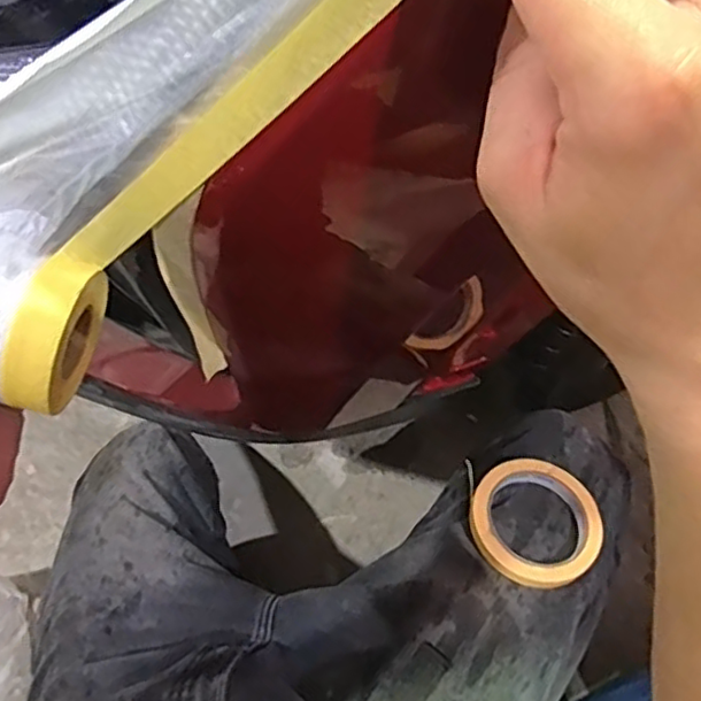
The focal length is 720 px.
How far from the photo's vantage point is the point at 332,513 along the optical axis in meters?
0.88

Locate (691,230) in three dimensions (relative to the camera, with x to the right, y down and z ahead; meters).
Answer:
(0.075, -0.027, 0.158)

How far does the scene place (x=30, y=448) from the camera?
904mm

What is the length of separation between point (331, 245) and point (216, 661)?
318 millimetres

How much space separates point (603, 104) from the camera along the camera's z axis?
14.4 cm

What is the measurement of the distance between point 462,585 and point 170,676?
0.752 feet

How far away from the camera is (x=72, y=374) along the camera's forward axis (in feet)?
0.85

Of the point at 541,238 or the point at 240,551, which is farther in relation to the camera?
the point at 240,551

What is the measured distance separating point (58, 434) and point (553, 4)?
0.90 m

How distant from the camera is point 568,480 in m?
0.59

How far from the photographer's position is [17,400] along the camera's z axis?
234mm

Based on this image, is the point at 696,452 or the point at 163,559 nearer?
the point at 696,452

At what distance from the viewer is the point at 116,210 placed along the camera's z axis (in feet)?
0.78

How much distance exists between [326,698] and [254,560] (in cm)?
33.4

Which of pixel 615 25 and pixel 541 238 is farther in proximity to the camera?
pixel 541 238

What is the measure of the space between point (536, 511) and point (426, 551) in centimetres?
9.7

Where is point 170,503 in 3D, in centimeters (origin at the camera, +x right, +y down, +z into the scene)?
(-18.0, 15.3, 71.5)

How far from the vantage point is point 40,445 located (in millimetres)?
910

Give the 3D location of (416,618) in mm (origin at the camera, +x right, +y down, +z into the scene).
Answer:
(51, 206, 550)

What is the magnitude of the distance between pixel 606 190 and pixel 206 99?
126mm

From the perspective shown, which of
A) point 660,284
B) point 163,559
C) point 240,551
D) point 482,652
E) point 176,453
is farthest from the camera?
point 240,551

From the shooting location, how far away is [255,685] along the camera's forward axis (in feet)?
1.72

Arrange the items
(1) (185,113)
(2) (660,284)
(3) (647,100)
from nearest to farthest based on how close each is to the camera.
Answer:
(3) (647,100) → (2) (660,284) → (1) (185,113)
